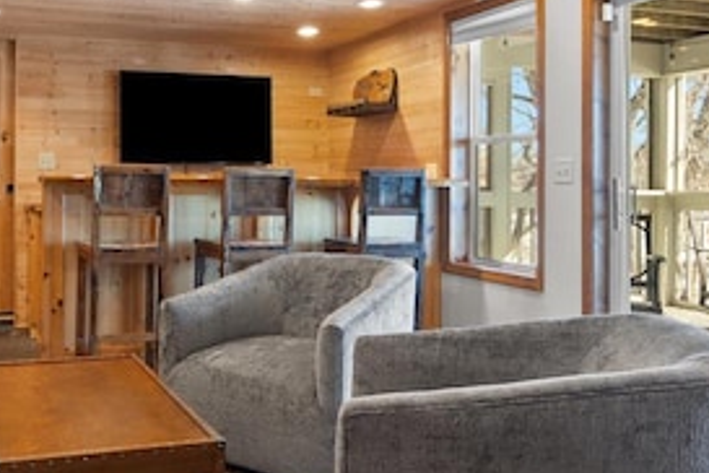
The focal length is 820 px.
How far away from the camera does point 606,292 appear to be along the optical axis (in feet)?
13.4

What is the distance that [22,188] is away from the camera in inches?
229

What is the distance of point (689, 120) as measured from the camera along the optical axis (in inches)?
153

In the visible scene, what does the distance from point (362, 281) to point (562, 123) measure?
1.65 meters

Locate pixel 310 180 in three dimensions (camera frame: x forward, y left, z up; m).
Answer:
(4.85, 0.28, 0.33)

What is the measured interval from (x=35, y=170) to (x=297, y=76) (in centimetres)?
229

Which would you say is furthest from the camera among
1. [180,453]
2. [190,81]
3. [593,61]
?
[190,81]

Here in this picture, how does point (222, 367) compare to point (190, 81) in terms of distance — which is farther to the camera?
point (190, 81)

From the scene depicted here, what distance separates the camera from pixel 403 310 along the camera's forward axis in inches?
116

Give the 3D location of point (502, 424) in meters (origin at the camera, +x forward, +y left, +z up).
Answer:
(1.53, -0.25, -0.33)

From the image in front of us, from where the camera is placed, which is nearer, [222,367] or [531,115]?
[222,367]

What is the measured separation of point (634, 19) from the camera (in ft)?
13.2

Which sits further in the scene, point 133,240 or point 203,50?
point 203,50

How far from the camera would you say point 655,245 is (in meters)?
4.07

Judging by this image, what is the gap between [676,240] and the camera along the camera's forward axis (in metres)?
4.00

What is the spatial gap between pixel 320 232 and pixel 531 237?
1.24 m

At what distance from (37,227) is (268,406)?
2829 mm

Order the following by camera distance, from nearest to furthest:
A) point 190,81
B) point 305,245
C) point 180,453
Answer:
point 180,453, point 305,245, point 190,81

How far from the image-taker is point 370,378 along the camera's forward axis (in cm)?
213

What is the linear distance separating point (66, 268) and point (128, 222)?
17.7 inches

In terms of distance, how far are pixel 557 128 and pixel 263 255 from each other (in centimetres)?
161

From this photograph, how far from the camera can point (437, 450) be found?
5.05 ft

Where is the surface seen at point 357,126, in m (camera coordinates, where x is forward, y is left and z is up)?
(6.47, 0.01, 0.86)
